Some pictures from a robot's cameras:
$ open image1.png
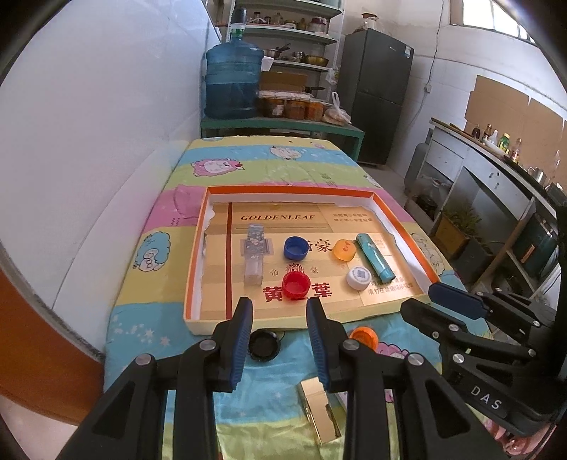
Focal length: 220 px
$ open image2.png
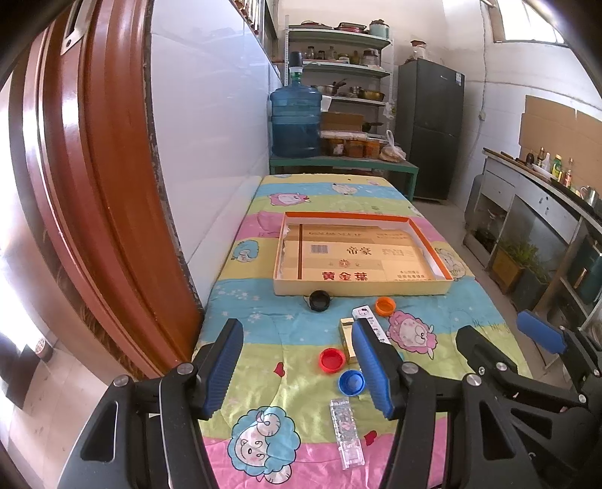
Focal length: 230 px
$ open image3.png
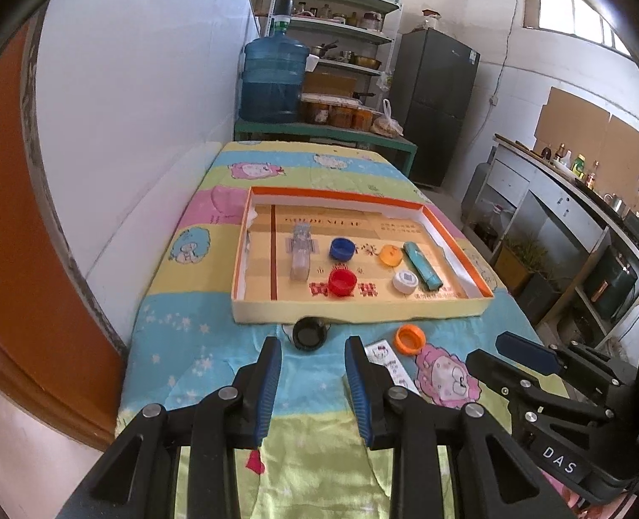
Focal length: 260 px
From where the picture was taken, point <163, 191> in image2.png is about 0.218 m away.
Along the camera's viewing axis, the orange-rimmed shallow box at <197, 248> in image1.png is 0.238 m out.
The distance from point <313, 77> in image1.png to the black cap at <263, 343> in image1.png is 2.404 m.
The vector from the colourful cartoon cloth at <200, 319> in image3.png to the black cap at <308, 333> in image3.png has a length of 0.101 m.
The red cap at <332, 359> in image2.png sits 0.262 m from the camera.
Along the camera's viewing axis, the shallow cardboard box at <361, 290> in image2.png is 0.337 m out.
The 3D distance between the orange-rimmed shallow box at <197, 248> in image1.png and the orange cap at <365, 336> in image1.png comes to 0.206 m.
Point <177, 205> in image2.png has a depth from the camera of 0.252 m.
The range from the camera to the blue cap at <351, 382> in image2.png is 0.229 m.
